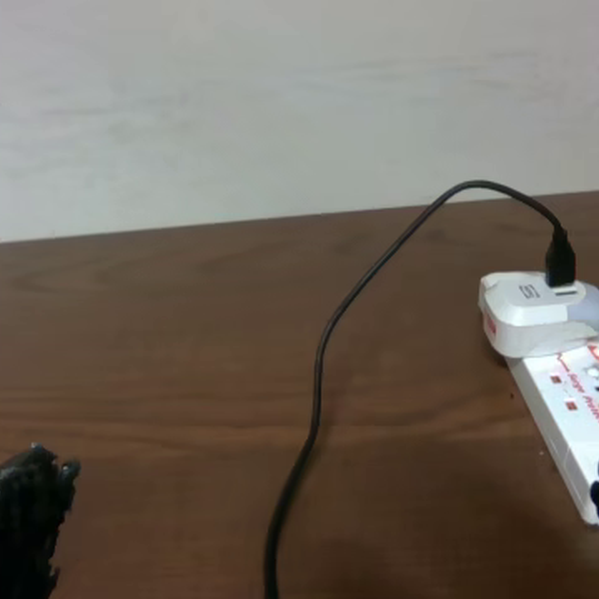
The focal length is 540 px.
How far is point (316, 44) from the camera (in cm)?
52.9
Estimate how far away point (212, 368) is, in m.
0.400
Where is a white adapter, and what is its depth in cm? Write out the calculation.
Location: (541, 318)
Endpoints: (543, 275), (543, 355)
Size in pixels = 355 − 275 = 80 px
True size ≈ 5.1 cm
Depth = focal length × true size ÷ size in pixels = 540 × 5.1 ÷ 80 = 34.4 cm
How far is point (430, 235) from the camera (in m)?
0.548
